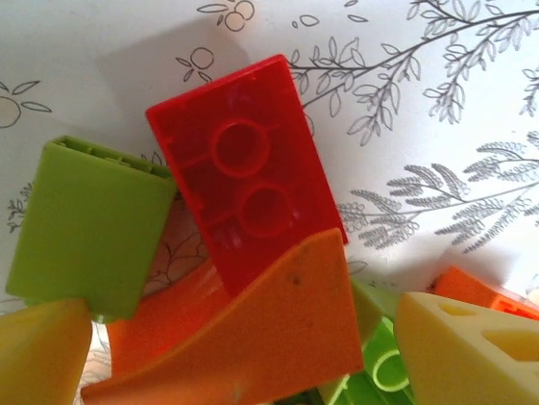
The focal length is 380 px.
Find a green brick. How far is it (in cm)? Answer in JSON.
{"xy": [100, 202], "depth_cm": 8.7}
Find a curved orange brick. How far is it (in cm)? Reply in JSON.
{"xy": [172, 314], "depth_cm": 10.2}
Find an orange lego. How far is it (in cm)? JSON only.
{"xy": [292, 317], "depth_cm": 8.6}
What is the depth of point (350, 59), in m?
0.105
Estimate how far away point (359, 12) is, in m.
0.103
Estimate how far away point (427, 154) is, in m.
0.116
